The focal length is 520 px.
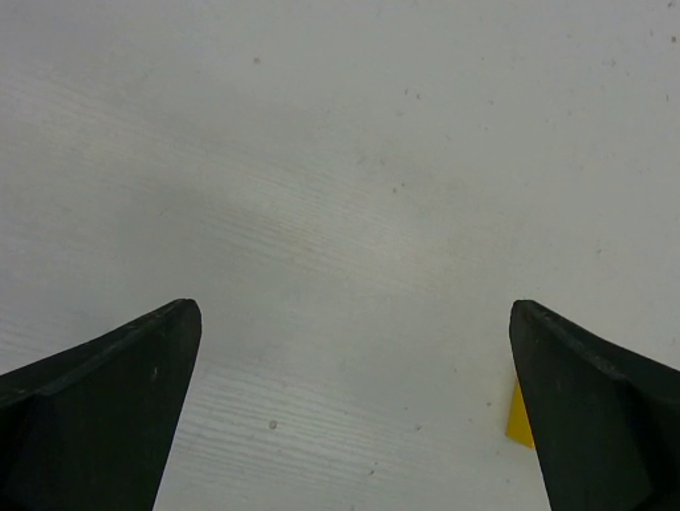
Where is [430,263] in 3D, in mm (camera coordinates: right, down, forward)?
(54, 5, 304)

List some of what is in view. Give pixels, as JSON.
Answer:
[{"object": "tower", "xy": [516, 418]}]

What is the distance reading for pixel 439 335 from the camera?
0.306 metres

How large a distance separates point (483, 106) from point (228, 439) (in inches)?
9.55

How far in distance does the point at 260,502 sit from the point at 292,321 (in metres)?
0.094

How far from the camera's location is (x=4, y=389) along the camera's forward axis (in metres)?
0.087

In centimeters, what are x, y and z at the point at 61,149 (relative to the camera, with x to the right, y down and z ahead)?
(-12.6, -4.8, 24.2)

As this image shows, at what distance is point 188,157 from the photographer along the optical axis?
0.260 m

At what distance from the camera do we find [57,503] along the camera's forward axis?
8.8 centimetres

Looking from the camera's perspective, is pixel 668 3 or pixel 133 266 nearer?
pixel 133 266

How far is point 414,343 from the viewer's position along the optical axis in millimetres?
300

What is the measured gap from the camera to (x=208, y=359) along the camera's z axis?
26.2 centimetres

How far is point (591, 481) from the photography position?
0.305 feet

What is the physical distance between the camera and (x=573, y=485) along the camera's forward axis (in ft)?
0.335

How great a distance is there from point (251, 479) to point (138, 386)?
0.175m

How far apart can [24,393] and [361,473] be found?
0.769 ft

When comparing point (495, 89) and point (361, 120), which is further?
point (495, 89)

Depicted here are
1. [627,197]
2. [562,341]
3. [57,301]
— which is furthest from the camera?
[627,197]
